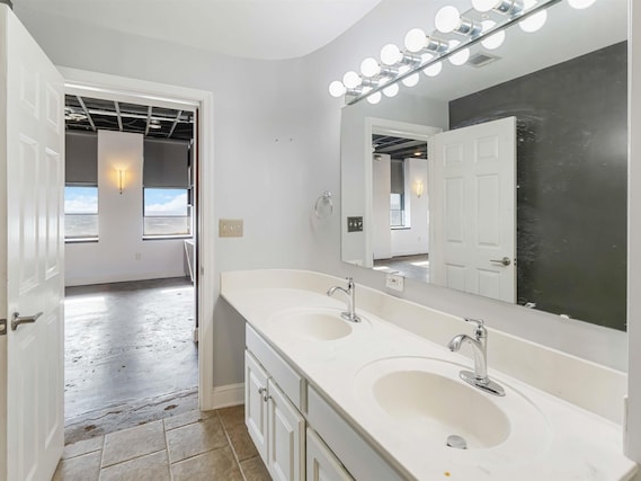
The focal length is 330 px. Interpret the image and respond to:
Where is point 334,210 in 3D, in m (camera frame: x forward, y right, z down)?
(2.17, 0.09, -0.20)

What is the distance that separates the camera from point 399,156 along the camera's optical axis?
1646 mm

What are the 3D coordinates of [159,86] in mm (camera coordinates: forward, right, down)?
(2057, -977, -938)

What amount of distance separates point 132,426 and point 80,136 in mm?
6104

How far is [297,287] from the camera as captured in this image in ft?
7.82

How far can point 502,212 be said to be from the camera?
1.17 m

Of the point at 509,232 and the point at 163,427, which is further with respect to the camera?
the point at 163,427

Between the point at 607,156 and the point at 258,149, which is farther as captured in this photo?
the point at 258,149

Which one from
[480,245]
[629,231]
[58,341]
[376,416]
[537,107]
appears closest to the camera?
[629,231]

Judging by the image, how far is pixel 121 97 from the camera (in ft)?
6.87

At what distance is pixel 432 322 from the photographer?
1382 millimetres

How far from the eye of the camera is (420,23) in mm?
1487

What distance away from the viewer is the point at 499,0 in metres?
1.11

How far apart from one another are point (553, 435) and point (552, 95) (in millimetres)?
958

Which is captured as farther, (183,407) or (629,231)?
(183,407)

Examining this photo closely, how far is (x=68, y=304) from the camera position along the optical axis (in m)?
4.93

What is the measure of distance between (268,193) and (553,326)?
1.83m

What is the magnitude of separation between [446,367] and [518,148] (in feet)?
2.58

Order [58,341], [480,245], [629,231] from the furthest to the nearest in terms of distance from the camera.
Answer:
[58,341] > [480,245] > [629,231]

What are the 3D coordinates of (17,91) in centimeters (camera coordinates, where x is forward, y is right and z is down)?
(123, -109, -54)

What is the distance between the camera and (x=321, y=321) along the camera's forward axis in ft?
5.88

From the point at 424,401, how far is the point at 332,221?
129 cm

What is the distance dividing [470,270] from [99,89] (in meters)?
2.22
